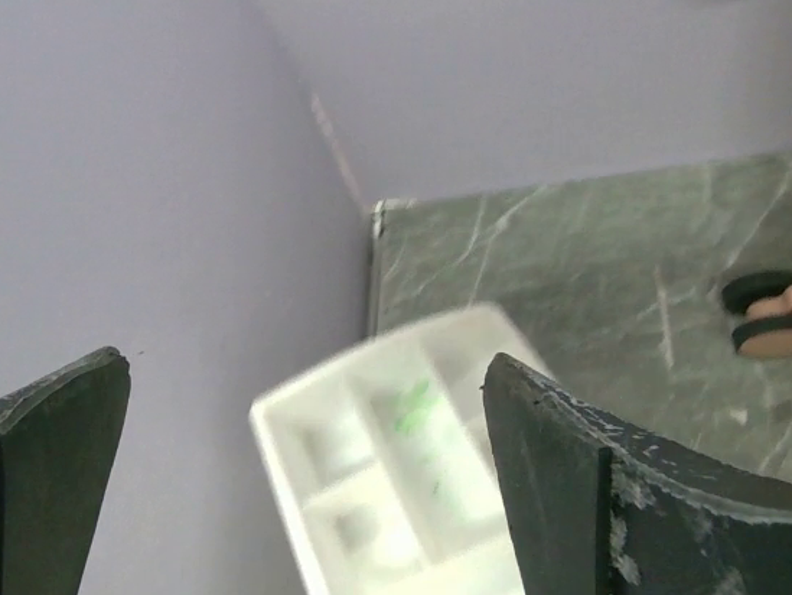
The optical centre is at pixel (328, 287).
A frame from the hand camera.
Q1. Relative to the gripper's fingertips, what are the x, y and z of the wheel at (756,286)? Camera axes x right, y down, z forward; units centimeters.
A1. (31.6, -1.8, 29.7)

